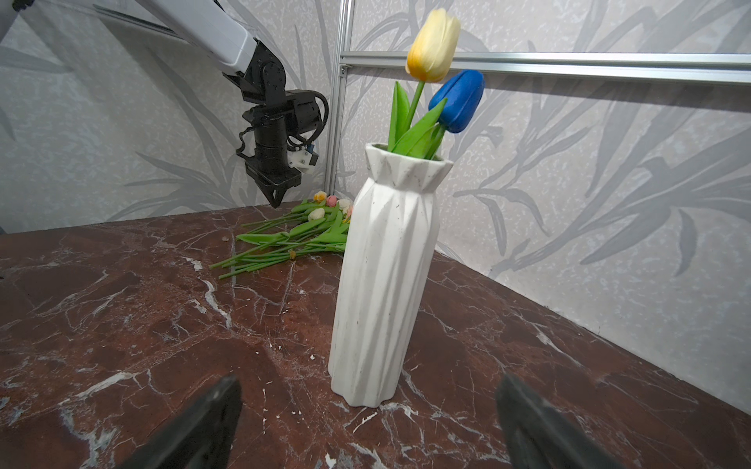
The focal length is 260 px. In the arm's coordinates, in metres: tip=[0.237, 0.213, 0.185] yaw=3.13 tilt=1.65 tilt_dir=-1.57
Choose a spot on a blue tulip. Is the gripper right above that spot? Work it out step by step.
Blue tulip: pixel (459, 102)
Going straight down, the gripper lands: below the image
Error right in the image ≈ 0.055 m
Error up in the image ≈ 0.145 m
Image right, in the arm's axes = (cos(yaw), sin(yaw)) = (cos(3.13), sin(3.13)) = (-1.000, 0.012)
Image up, in the arm's axes = (-sin(yaw), cos(yaw)) = (-0.012, -1.000)
Move = error right × image right + error up × image up = 0.055 × (-1.000, 0.012) + 0.145 × (-0.012, -1.000) = (-0.057, -0.144) m
New position = tip + move = (0.237, 0.213) + (-0.057, -0.144) = (0.180, 0.069) m
Distance to move = √((-0.057)² + (-0.144)²) = 0.155 m
Lined up (within 0.02 m)? 0.155 ≥ 0.02, so no
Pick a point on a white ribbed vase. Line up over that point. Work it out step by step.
White ribbed vase: pixel (386, 276)
Going straight down, the gripper lands: below the image
Error right in the image ≈ 0.023 m
Error up in the image ≈ 0.118 m
Image right, in the arm's axes = (cos(yaw), sin(yaw)) = (cos(3.13), sin(3.13)) = (-1.000, 0.012)
Image up, in the arm's axes = (-sin(yaw), cos(yaw)) = (-0.012, -1.000)
Move = error right × image right + error up × image up = 0.023 × (-1.000, 0.012) + 0.118 × (-0.012, -1.000) = (-0.024, -0.118) m
New position = tip + move = (0.237, 0.213) + (-0.024, -0.118) = (0.213, 0.095) m
Distance to move = √((-0.024)² + (-0.118)²) = 0.120 m
Lined up before the move (within 0.02 m)? 0.120 ≥ 0.02, so no
